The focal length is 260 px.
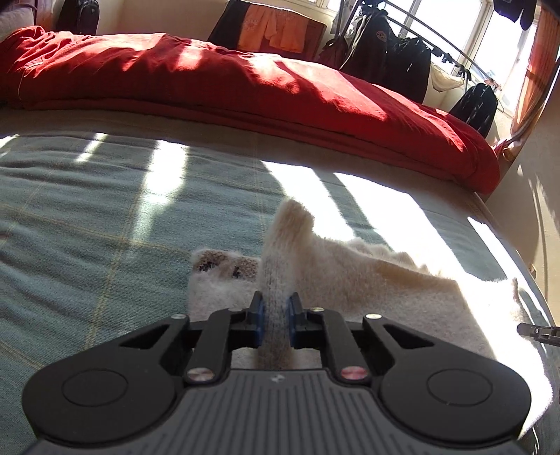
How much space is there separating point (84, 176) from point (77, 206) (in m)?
0.06

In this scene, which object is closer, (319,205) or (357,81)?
(319,205)

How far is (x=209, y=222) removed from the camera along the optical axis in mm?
297

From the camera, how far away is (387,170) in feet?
1.88

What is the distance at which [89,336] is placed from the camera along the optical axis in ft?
0.52

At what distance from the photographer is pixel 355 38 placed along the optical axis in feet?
3.62

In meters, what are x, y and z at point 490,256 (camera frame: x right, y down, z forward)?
(0.515, 0.047, 0.474)

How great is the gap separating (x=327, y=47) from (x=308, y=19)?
12.33 inches

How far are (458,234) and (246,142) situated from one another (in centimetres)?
48.6

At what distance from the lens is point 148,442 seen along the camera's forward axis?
0.04 meters

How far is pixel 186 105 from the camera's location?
466mm

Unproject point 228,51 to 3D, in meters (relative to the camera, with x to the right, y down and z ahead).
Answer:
(-0.156, -0.588, 0.669)

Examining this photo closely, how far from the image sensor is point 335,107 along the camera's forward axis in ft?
1.71

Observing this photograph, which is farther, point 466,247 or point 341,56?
point 341,56

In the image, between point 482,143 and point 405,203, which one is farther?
point 482,143

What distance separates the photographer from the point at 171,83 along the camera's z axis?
435mm
